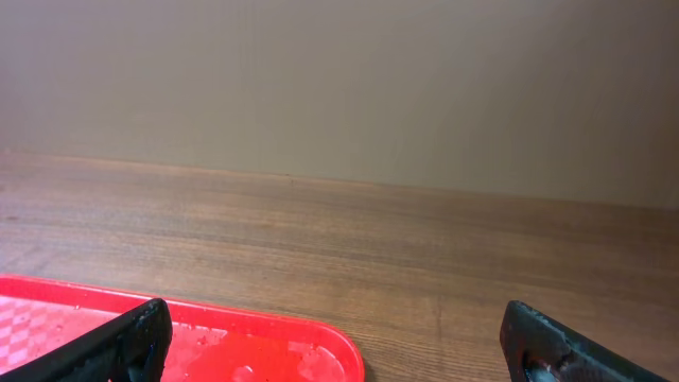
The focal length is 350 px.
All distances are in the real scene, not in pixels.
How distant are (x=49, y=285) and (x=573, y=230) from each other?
65.1 centimetres

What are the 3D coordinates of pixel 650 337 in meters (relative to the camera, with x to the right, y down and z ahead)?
(0.301, 0.142, 0.327)

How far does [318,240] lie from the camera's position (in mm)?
456

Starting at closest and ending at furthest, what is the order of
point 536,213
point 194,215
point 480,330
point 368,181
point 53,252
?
point 480,330 → point 53,252 → point 194,215 → point 536,213 → point 368,181

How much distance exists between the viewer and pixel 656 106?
1.697 ft

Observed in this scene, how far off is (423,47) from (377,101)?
107mm

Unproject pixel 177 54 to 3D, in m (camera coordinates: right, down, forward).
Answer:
(-0.267, -0.228, 0.576)

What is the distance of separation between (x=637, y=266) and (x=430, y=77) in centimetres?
37.4

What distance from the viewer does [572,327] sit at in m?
0.34

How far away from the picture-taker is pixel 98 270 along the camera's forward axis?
384mm

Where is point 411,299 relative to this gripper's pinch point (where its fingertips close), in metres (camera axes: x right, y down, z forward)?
(0.079, 0.081, 0.267)

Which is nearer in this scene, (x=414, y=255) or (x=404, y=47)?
(x=414, y=255)

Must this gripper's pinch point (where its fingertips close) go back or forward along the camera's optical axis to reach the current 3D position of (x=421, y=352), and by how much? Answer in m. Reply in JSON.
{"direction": "forward", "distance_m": 0.207}

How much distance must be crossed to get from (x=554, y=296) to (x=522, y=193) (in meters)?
0.27

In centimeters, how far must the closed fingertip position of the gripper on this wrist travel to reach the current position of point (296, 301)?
27.2

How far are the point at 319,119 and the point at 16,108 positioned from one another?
593 millimetres

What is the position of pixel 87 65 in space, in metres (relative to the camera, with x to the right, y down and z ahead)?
(-0.440, -0.220, 0.603)

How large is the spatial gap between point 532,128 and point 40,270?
69.6 cm

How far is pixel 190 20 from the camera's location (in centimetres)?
55.0

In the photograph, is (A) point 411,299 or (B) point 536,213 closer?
(A) point 411,299

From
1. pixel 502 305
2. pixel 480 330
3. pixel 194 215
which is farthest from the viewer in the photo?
pixel 194 215

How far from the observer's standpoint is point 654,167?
0.55 meters

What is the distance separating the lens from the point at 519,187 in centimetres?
59.7

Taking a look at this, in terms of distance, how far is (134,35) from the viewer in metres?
0.57

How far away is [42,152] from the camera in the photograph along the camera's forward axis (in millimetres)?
692

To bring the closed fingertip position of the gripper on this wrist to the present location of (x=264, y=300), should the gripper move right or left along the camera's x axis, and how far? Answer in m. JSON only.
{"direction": "left", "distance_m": 0.073}

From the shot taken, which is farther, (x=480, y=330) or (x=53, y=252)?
(x=53, y=252)
